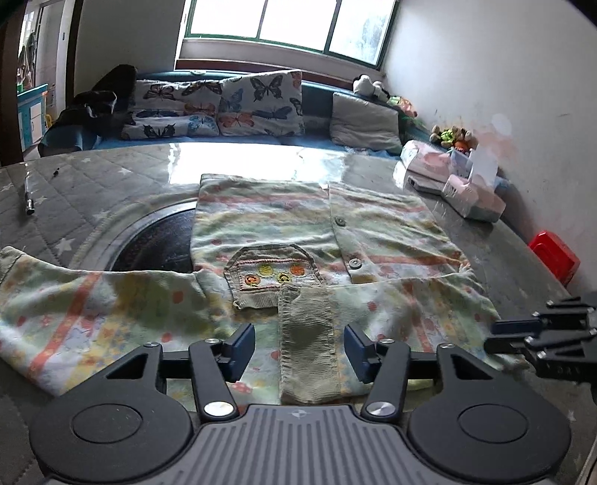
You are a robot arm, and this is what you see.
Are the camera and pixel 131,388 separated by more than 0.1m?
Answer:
no
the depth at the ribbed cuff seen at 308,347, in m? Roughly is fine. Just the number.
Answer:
0.18
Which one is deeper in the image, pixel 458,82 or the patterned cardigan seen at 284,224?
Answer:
pixel 458,82
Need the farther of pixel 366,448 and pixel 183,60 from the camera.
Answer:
pixel 183,60
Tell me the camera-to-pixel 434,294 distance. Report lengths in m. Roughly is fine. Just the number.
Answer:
0.25
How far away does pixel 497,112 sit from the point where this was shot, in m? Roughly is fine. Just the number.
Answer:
1.42
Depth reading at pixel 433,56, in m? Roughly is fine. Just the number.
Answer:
1.81
